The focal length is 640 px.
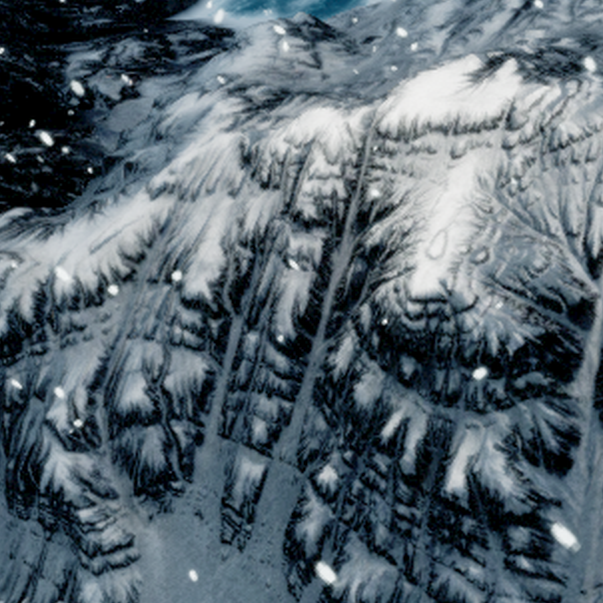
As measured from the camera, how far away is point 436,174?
11.5 ft

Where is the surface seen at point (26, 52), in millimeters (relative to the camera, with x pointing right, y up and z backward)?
(-3082, 2836, -8685)

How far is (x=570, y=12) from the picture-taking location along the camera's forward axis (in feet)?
16.8

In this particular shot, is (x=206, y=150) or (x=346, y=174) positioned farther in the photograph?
(x=206, y=150)

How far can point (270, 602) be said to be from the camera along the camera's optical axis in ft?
12.2

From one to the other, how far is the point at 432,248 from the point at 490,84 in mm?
1072

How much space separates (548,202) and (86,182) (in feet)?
18.8

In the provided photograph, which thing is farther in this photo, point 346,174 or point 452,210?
point 346,174

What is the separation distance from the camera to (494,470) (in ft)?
9.08

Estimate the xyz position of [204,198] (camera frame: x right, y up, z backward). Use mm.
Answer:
(-635, 700, -4889)

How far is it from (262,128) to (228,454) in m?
2.35

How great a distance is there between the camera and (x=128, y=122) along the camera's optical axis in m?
7.99

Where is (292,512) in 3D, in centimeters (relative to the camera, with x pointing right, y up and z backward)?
(-4, -126, -375)

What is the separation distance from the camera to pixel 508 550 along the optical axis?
2.71m

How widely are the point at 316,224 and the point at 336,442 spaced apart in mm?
1333

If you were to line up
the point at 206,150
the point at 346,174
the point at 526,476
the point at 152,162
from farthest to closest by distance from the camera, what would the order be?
1. the point at 152,162
2. the point at 206,150
3. the point at 346,174
4. the point at 526,476

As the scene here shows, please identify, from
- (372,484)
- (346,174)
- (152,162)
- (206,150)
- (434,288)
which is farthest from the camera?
(152,162)

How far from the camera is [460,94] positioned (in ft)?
11.8

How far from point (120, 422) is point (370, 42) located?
454 centimetres

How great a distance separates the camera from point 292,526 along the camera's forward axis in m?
3.68

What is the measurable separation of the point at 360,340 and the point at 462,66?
1705 millimetres

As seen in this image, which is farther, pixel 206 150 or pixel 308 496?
pixel 206 150

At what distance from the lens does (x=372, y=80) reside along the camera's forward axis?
579cm
